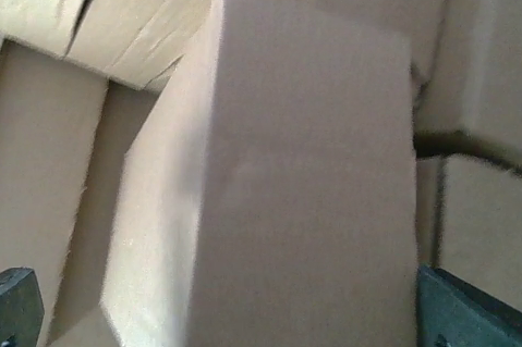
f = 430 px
Along the gripper's pointing direction, how far is the fingertip plane from the paper box at (x=483, y=230)? (Unit: cm) -> around 3.2 cm
How far left or right of the fingertips is the paper box at (x=483, y=230)? (Unit: cm) -> right 7.8 cm
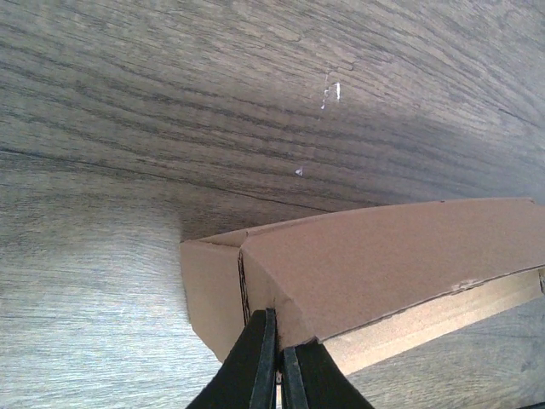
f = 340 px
Along the gripper's pointing direction, how far is the fingertip plane from the box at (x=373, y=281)? (Unit: cm) -> around 0.6 cm
How far left or right of the fingertips is the box? (Unit: cm) -> right 2.7 cm
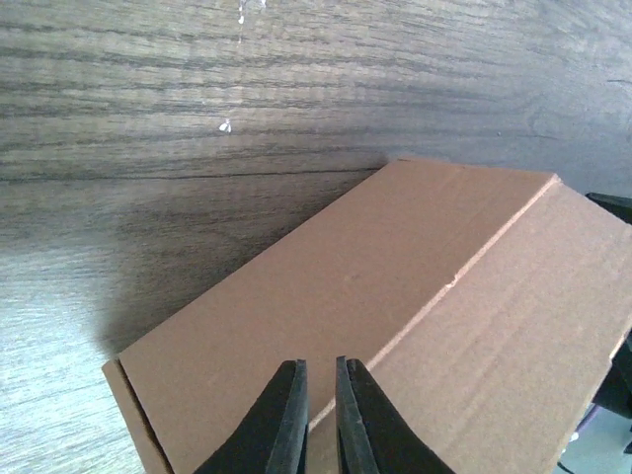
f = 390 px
Along the gripper's pointing direction, how far is the fingertip plane from the box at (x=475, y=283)? (Unit: cm) -> around 3.9 cm
How far left or right of the fingertips is the box? (Unit: cm) -> right 5.1 cm
